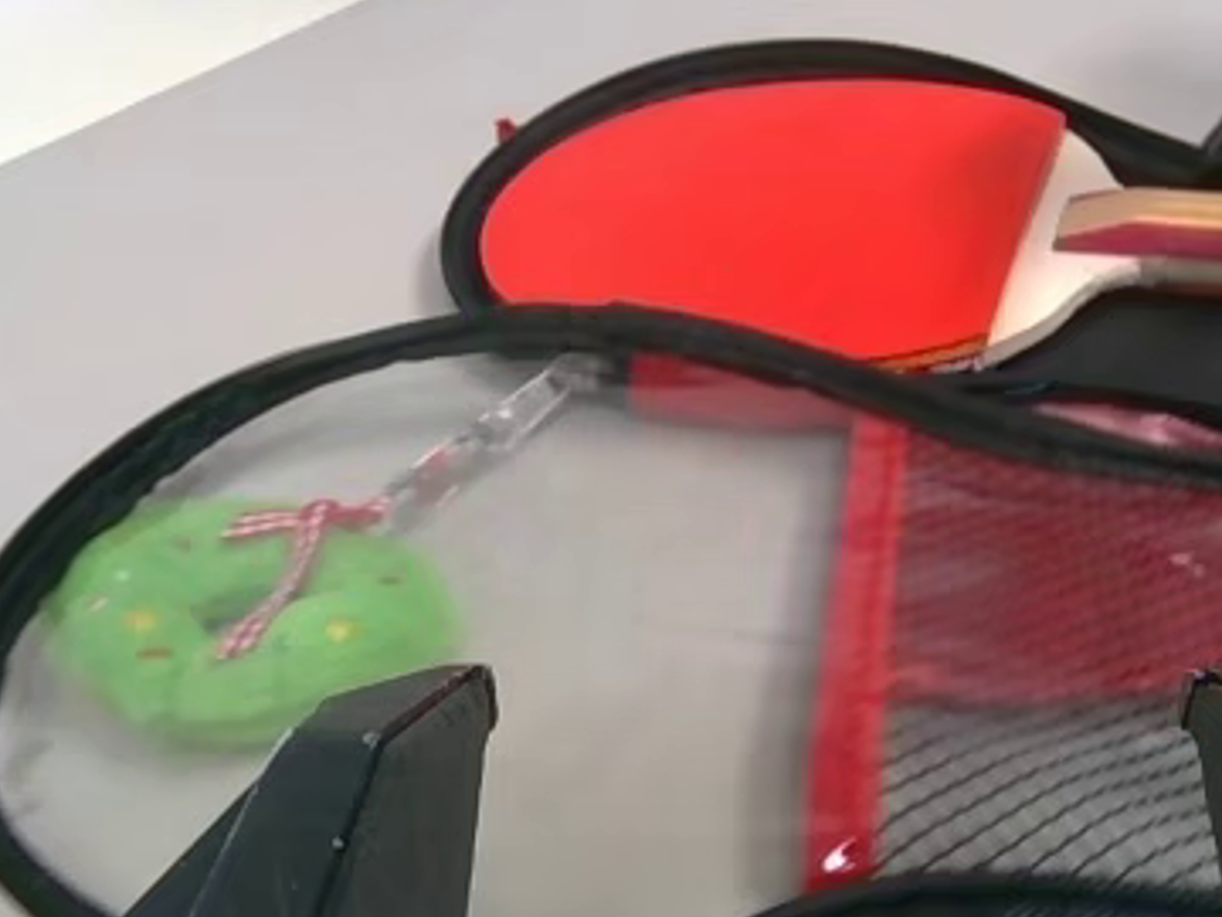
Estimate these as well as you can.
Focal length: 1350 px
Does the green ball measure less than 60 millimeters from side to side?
Nope

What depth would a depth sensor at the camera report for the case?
~226 millimeters

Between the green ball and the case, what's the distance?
~155 millimeters

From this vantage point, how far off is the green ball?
~252 millimeters

